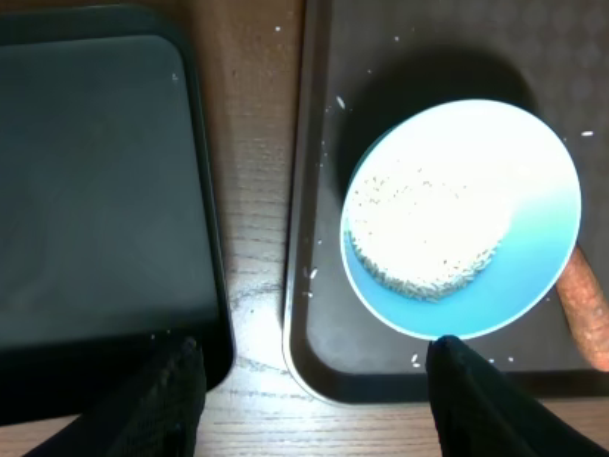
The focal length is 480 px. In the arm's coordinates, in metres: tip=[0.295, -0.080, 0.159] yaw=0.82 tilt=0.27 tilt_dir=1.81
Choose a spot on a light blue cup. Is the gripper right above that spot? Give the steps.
Light blue cup: pixel (471, 131)
Where the gripper would land: (262, 183)
Error right in the picture ~ 0.104 m
Error up in the picture ~ 0.030 m
Picture right, in the arm's axes = (cos(yaw), sin(yaw)) = (cos(0.82), sin(0.82)) = (0.682, 0.731)
Picture up, in the arm's axes = (-sin(yaw), cos(yaw)) = (-0.731, 0.682)
Move = error right * picture right + error up * picture up = 0.104 * (0.682, 0.731) + 0.030 * (-0.731, 0.682) = (0.049, 0.096) m
New position = tip + move = (0.295, -0.080) + (0.049, 0.096) = (0.344, 0.016) m
Distance to move = sqrt(0.049**2 + 0.096**2) = 0.108 m
Lined up (within 0.02 m)? 0.108 >= 0.02, so no
